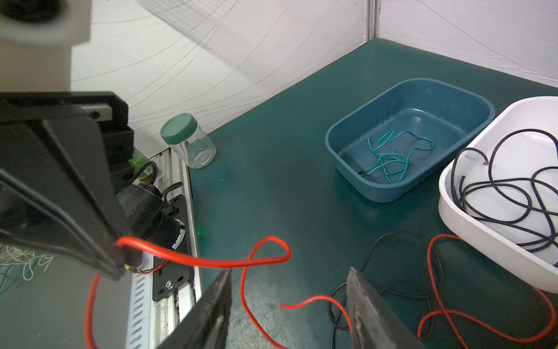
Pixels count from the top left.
Query: Report the vector from the camera to the green-lidded jar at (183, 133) as three numbers in centimeters, with axes x right, y forward, z up.
Result: (-23.4, 43.6, 7.2)
